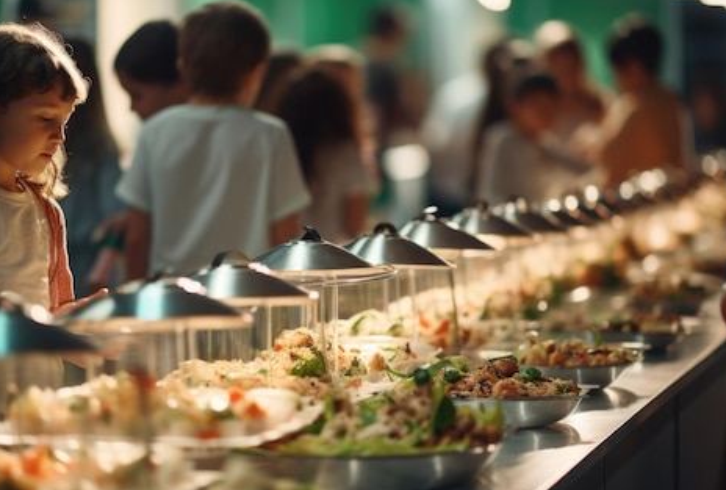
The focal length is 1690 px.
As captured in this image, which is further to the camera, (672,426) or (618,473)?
(672,426)

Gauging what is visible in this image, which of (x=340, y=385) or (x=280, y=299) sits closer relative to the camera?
(x=280, y=299)

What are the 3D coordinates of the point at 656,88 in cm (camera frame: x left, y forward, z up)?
(-151, 875, 81)

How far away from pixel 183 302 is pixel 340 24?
13.1 meters

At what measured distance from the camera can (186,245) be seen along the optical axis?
5070 millimetres

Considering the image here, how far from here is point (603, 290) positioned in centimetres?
638

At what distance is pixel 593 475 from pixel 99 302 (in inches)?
55.4

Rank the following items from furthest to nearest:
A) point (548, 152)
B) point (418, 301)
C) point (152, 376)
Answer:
point (548, 152) > point (418, 301) > point (152, 376)

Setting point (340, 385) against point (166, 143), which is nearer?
point (340, 385)

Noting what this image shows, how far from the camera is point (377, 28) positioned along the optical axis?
13.4 metres

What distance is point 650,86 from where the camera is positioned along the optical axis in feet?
28.6

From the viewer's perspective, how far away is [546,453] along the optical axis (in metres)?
3.38

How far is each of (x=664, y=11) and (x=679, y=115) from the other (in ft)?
20.7

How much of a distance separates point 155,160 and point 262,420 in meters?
2.35

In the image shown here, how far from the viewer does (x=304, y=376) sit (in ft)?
11.6

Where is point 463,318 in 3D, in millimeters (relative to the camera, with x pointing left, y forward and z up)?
(-280, 4712, -204)

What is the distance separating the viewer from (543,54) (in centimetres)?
1042

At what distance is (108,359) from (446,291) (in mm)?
1676

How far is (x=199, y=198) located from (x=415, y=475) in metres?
2.31

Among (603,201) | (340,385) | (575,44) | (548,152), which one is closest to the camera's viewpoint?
(340,385)

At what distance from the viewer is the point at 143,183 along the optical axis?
511cm

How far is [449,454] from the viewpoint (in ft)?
9.71

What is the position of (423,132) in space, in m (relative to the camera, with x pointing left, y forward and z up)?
(-0.55, 15.47, 1.03)
